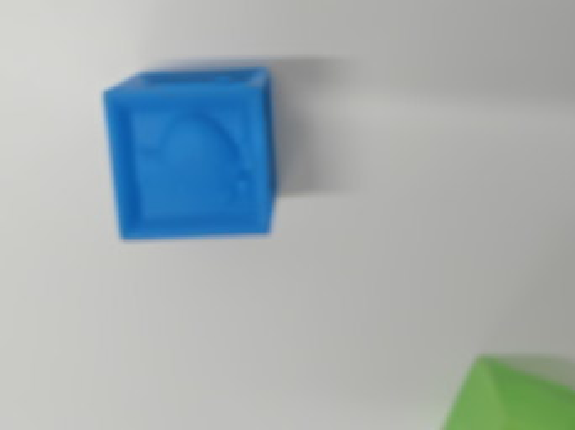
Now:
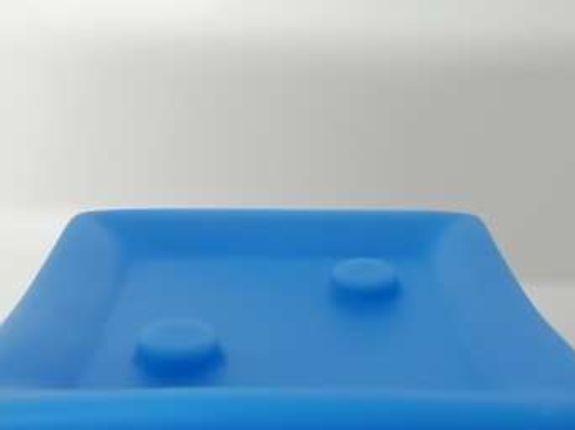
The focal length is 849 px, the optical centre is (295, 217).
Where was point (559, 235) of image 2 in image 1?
[438, 212]
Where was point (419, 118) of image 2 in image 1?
[352, 140]
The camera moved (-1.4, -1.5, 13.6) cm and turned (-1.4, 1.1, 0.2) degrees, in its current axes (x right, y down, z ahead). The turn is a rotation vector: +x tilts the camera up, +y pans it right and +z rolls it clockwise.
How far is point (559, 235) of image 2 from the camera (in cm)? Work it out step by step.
Match in image 1: (438, 212)
Lens distortion: small
With the camera's turn undone = (438, 212) rotated by (1.4, -1.1, -0.2) degrees = (421, 191)
Disparity in x = 421 - 559 = -138 px
Pixels from centre = 421 - 295 = 126 px
Depth = (focal length * move right - pixels from centre * move ahead) / disparity = (849 * (-1.4) - 126 * 13.6) / (-138) = (-1188.6 - 1713.6) / (-138) = -2902.2 / (-138) = 21.0 cm
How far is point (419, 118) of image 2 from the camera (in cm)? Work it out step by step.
Match in image 1: (352, 140)
Lens distortion: small
With the camera's turn undone = (352, 140) rotated by (1.4, -1.1, -0.2) degrees = (335, 119)
Disparity in x = 335 - 419 = -84 px
Pixels from centre = 335 - 295 = 40 px
Depth = (focal length * move right - pixels from centre * move ahead) / disparity = (849 * (-1.4) - 40 * 13.6) / (-84) = (-1188.6 - 544) / (-84) = -1732.6 / (-84) = 20.6 cm
